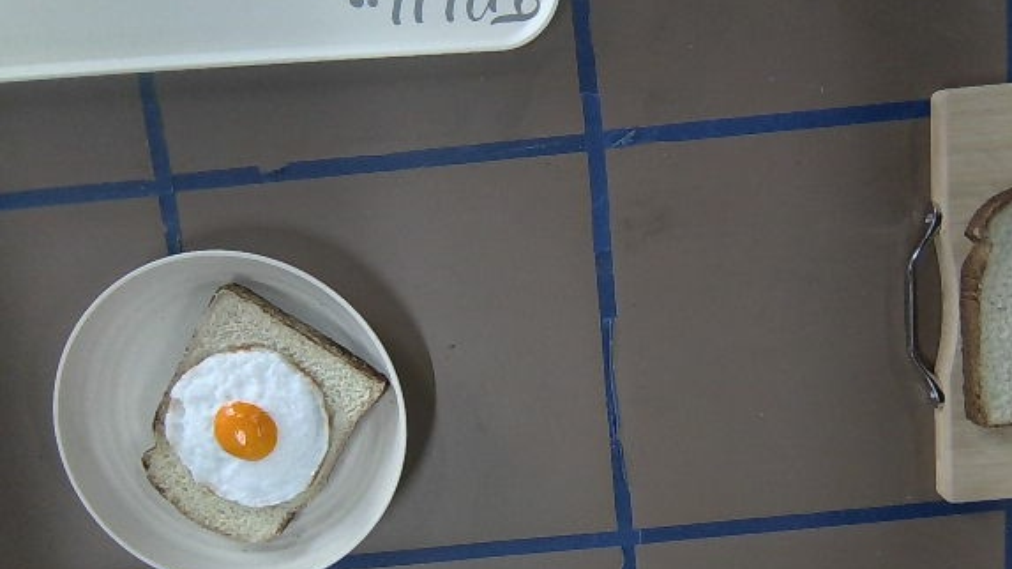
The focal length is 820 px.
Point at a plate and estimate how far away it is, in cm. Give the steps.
Pixel: (124, 350)
Opposite edges: (55, 419), (405, 419)
Size in pixels = 405 − 55 = 350 px
Physical size ≈ 19.7 cm
Distance from the camera = focal length × physical size ÷ size in pixels = 820 × 19.7 ÷ 350 = 46.2 cm
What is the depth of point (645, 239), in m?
0.470
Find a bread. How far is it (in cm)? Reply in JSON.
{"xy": [241, 318], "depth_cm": 45.7}
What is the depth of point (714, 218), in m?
0.468
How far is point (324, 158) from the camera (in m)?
0.461
